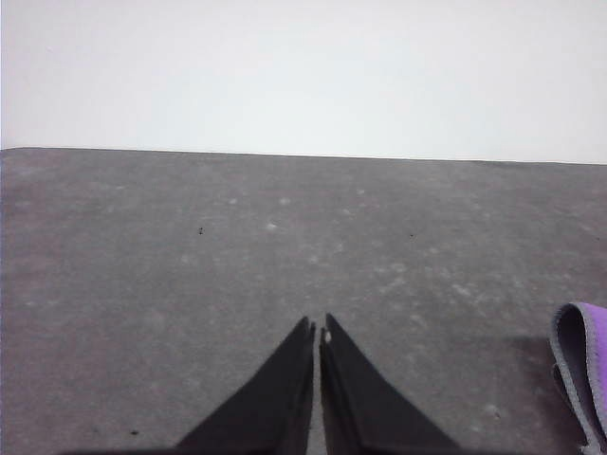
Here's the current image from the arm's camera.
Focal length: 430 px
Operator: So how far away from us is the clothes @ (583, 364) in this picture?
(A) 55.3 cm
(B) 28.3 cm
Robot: B
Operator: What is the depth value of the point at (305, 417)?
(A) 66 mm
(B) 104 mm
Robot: B
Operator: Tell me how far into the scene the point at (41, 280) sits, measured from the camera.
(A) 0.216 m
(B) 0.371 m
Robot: B
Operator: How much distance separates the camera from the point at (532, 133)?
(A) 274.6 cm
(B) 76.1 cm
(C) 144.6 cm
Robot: B
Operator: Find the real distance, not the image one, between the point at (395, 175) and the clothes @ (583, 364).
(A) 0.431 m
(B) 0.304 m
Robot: A
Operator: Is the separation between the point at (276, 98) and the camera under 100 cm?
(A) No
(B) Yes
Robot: B
